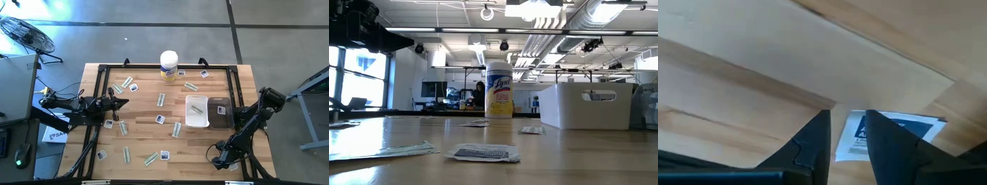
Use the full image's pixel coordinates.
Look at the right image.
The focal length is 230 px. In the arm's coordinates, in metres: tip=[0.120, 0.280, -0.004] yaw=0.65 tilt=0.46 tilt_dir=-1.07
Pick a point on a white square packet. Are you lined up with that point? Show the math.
White square packet: at (854, 138)
Going straight down, the gripper lands at: (850, 104)
Error right in the picture ≈ 0.006 m
Error up in the picture ≈ -0.032 m
Picture right, in the arm's axes = (cos(yaw), sin(yaw)) = (cos(0.65), sin(0.65)) = (0.796, 0.605)
Picture up, in the arm's axes = (-sin(yaw), cos(yaw)) = (-0.605, 0.796)
Move = error right · picture right + error up · picture up = 0.006 · (0.796, 0.605) + (-0.032) · (-0.605, 0.796) = (0.024, -0.022) m
Goal = tip + move = (0.120, 0.280) + (0.024, -0.022) = (0.144, 0.258) m
Length of the move = √(0.024² + (-0.022)²) = 0.033 m
Lined up (within 0.02 m)? 0.033 ≥ 0.02, so no
